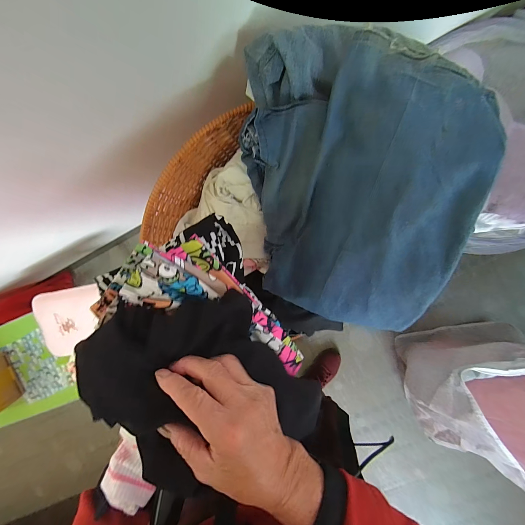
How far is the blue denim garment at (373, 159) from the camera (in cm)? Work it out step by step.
Edge pixels: (373, 26), (373, 328)
Real size ~ 40.6 cm
Size in pixels = 328 - 26 = 302 px
Focal length ~ 270 px
Distance from the camera = focal length * real size / size in pixels = 270 * 40.6 / 302 = 36.3 cm
